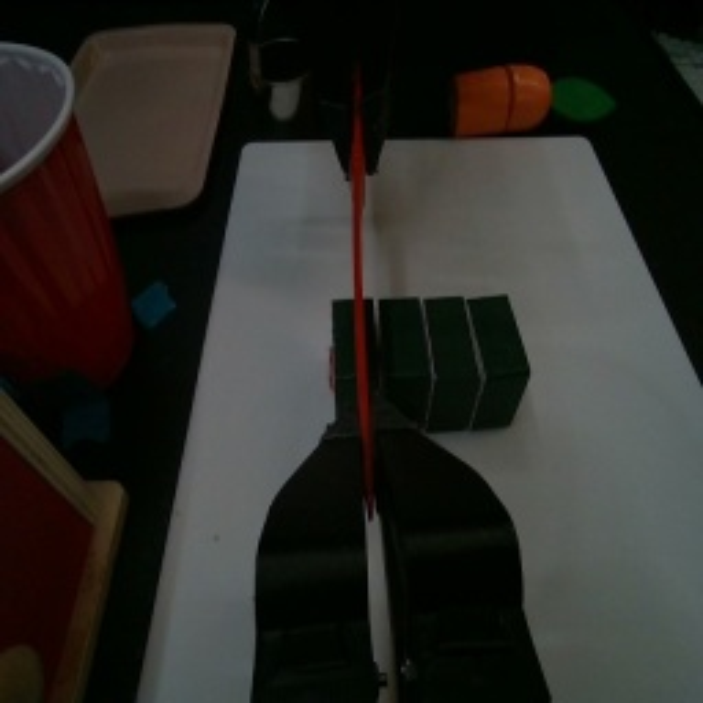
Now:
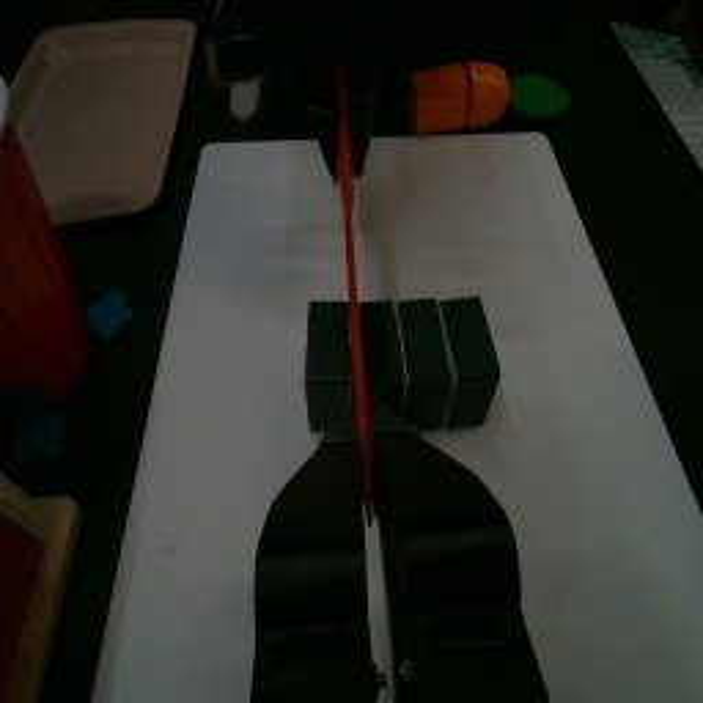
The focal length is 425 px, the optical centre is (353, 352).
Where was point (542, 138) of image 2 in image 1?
[584, 142]
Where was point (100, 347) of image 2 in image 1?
[145, 337]
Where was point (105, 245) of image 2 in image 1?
[149, 239]
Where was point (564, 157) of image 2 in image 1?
[607, 162]
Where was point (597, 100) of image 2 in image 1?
[641, 104]
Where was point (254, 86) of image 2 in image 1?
[295, 86]
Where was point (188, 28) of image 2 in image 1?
[227, 32]
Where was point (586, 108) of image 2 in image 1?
[629, 113]
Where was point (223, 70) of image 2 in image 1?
[266, 70]
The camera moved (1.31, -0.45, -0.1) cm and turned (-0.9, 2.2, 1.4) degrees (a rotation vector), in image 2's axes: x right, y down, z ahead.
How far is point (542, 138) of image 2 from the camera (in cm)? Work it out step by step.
Same point in image 1: (584, 142)
Lens distortion: small, but non-square pixels can throw off triangulation
Estimated depth ≈ 29.5 cm
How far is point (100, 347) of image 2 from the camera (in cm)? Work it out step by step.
Same point in image 1: (145, 337)
Lens distortion: small
Corrected for the turn = (145, 337) rotated by (0.9, -2.2, -1.4) degrees = (124, 335)
Disparity in x = 124 − 100 = 24 px
Pixels from centre = 124 − 353 = -229 px
Depth = (focal length × move right − pixels from centre × move ahead) ÷ disparity = (425 × 1.31 − (-229) × (-0.1)) ÷ 24 = (556.75 − 22.9) ÷ 24 = 533.85 ÷ 24 = 22.2 cm
